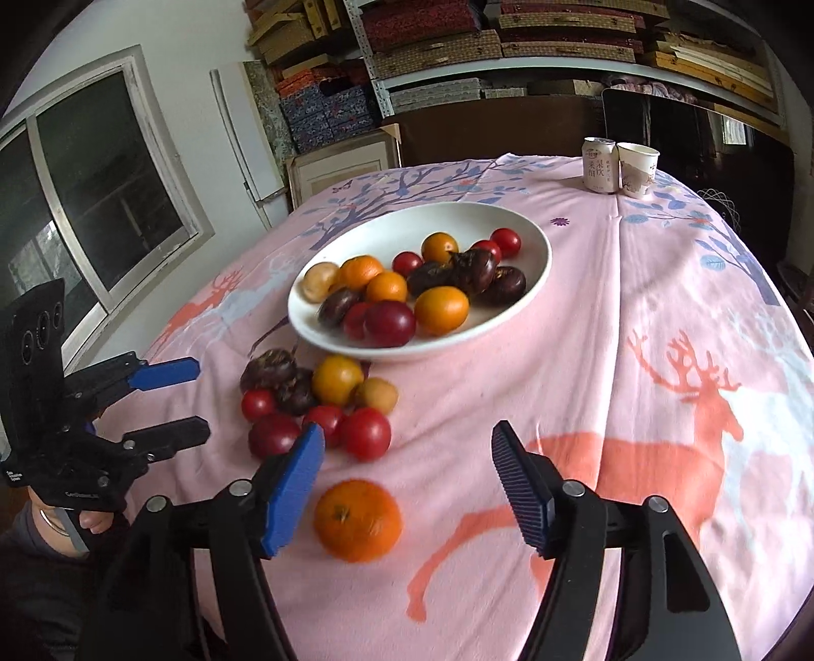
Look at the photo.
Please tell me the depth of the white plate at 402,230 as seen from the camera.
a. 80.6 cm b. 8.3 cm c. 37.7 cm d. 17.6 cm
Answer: c
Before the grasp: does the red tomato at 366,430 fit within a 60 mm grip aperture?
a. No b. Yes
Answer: b
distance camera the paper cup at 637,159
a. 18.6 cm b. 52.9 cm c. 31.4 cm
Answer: c
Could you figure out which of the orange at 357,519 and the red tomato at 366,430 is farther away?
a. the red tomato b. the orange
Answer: a
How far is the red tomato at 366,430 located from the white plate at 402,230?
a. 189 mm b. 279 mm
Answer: b
